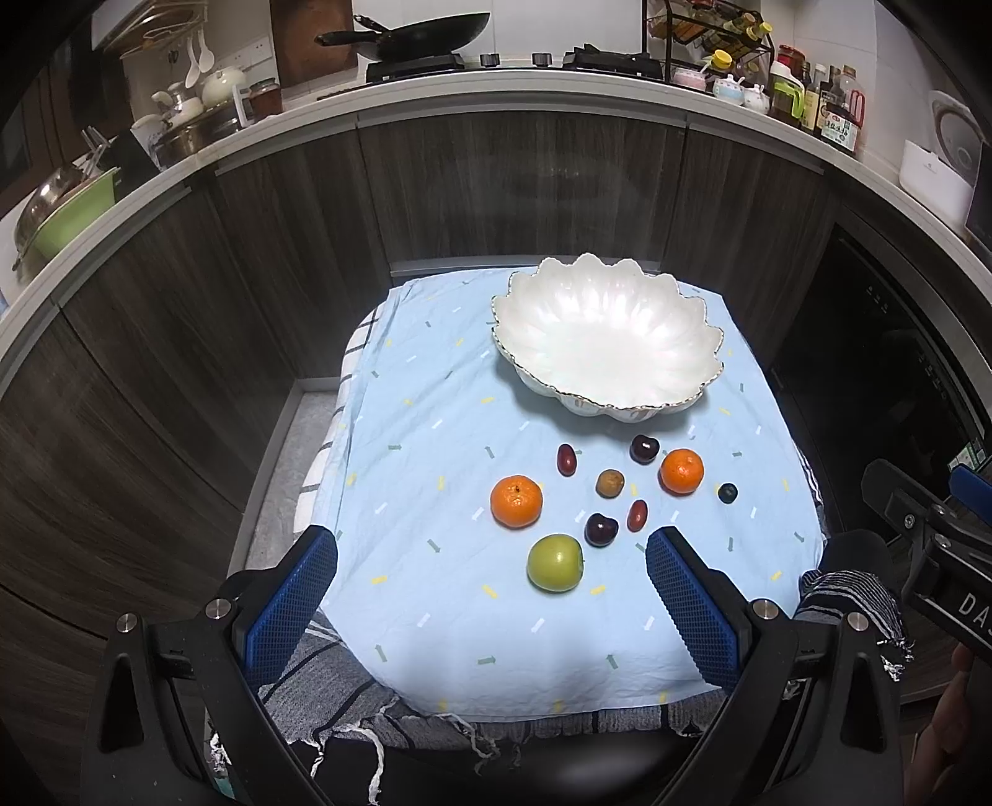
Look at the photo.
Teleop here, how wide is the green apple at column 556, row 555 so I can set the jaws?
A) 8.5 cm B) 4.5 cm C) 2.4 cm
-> B
